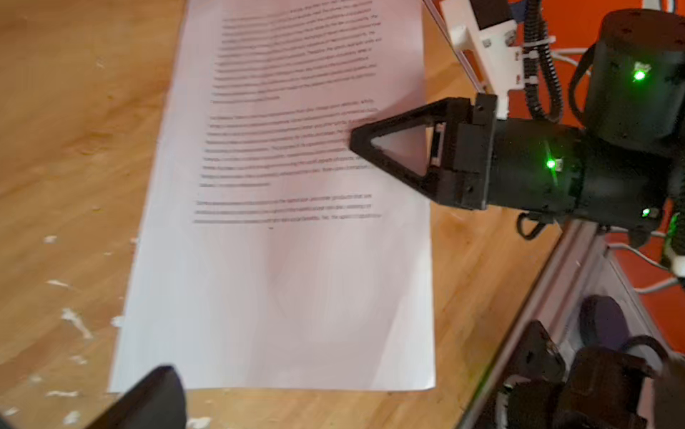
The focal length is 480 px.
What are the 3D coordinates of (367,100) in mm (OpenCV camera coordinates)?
(19, -76, 334)

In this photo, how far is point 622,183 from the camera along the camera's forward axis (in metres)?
0.269

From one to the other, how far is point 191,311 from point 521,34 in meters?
0.318

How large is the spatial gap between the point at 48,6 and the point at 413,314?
0.331 m

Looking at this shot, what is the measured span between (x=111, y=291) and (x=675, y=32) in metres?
0.372

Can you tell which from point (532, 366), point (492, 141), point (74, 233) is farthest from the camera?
point (532, 366)

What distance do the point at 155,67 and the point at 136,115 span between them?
1.65 inches

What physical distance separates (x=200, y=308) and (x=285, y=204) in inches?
3.36

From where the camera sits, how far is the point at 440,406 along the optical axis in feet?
1.571

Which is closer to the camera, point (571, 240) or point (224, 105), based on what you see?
point (224, 105)

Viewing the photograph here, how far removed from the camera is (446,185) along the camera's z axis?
280 millimetres

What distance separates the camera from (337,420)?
422 mm

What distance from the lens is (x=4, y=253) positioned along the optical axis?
0.330m

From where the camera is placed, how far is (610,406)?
41.8 cm

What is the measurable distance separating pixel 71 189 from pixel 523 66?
31.5cm

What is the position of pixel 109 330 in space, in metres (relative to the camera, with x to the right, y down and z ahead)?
(-0.145, 0.064, 0.352)

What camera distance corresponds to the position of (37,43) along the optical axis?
0.357 m

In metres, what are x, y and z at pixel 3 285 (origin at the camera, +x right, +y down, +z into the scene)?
(-0.196, 0.034, 0.327)

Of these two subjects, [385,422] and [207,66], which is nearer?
[207,66]

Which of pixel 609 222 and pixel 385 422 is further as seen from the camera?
pixel 385 422

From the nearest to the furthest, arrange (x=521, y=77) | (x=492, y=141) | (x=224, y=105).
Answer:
(x=492, y=141) → (x=521, y=77) → (x=224, y=105)

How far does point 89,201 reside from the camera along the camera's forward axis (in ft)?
1.171

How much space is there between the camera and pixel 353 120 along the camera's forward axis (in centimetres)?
33.5
